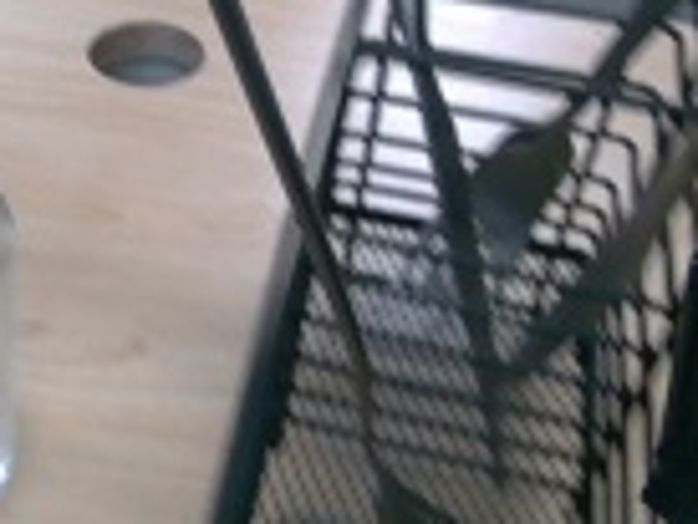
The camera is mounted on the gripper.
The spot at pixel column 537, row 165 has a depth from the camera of 31.6cm.
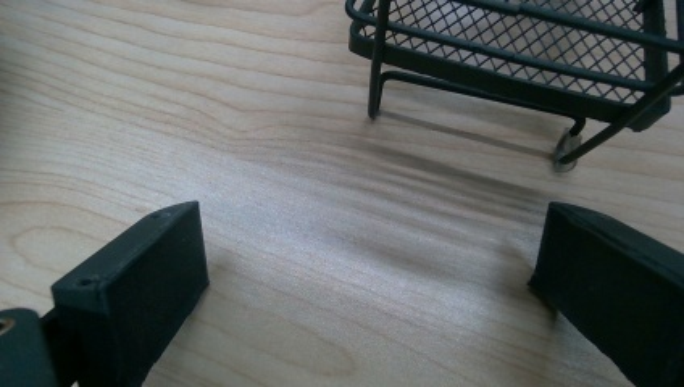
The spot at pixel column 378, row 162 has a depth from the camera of 11.4cm.
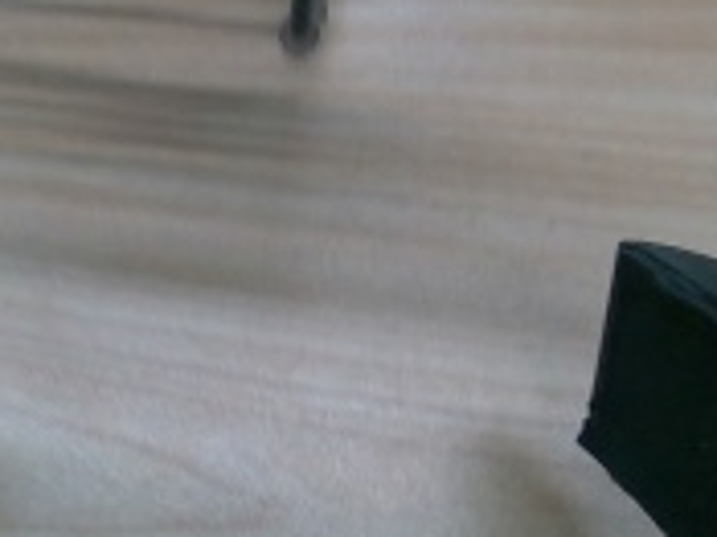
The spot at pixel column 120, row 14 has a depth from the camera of 14.5cm.
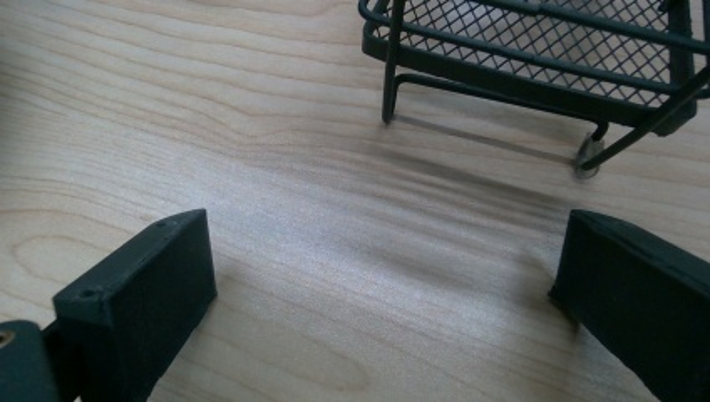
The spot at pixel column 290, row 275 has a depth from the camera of 9.9cm.
